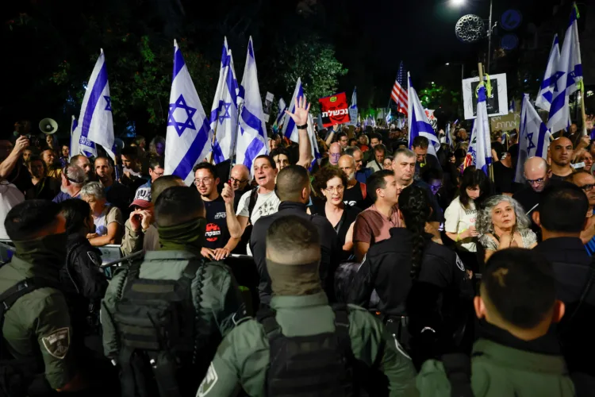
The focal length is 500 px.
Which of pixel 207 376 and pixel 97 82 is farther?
pixel 97 82

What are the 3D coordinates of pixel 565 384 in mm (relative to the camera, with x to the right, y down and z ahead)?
(966, 671, 1809)

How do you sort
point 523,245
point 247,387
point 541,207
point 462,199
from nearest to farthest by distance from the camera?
point 247,387 < point 541,207 < point 523,245 < point 462,199

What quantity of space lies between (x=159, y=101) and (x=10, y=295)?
1879cm

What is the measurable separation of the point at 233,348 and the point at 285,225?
60cm

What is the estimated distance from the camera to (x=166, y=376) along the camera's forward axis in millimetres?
2648

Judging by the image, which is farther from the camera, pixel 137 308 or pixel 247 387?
pixel 137 308

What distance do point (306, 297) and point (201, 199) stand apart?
1.18 m

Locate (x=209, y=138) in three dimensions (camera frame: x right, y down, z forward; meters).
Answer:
(-1.24, -0.84, 7.07)

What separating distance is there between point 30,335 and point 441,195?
22.3ft

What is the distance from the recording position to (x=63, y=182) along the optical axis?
6.89 m

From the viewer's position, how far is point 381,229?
14.6 ft

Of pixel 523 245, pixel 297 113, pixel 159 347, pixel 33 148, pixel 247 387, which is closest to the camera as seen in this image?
pixel 247 387

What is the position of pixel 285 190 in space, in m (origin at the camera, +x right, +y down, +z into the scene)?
(-0.09, -0.07, 3.99)

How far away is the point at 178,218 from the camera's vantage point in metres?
2.92

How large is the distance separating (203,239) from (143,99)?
1857 centimetres

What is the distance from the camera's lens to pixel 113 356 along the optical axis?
114 inches

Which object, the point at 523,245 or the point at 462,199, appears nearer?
the point at 523,245

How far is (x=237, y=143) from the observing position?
7.85m

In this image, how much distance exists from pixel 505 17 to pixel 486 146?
71.8 ft

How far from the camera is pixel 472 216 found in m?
5.68

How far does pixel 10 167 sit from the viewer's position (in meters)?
5.87

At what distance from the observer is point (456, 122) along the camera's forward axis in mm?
29984
